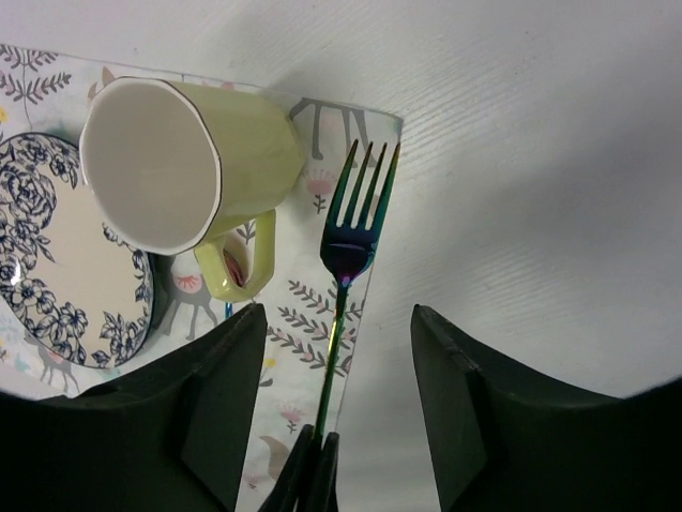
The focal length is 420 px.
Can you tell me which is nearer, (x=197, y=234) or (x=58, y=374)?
(x=197, y=234)

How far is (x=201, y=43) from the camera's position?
28.4cm

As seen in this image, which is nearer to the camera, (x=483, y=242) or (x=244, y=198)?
(x=244, y=198)

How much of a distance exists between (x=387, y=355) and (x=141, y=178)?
19.5 centimetres

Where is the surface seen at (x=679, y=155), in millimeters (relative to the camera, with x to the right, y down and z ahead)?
(169, -50, 210)

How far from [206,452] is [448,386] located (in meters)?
0.054

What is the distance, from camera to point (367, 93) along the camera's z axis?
0.255 meters

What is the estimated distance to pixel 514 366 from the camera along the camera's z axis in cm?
8.9

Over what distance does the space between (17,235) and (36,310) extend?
7.6 cm

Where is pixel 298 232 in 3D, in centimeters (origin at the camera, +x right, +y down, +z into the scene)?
(-3.0, -1.6, 29.7)

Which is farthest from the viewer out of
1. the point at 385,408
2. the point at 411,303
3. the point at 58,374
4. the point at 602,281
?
the point at 58,374

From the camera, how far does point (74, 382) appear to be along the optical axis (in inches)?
17.71

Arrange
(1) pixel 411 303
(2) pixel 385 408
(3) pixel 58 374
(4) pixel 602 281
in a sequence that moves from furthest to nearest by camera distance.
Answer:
(3) pixel 58 374
(2) pixel 385 408
(1) pixel 411 303
(4) pixel 602 281

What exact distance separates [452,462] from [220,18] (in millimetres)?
291

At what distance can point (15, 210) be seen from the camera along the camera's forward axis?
0.391 m

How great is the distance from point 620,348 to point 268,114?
9.64 inches

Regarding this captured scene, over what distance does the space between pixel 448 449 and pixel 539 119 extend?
193 millimetres

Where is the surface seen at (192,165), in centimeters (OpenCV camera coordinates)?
(-8.5, -5.2, 23.8)

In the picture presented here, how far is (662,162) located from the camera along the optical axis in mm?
213

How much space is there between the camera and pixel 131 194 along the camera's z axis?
0.217 m

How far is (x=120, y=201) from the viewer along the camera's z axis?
0.213 m

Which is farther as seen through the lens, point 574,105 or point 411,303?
point 411,303

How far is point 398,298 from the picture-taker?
28.6 centimetres
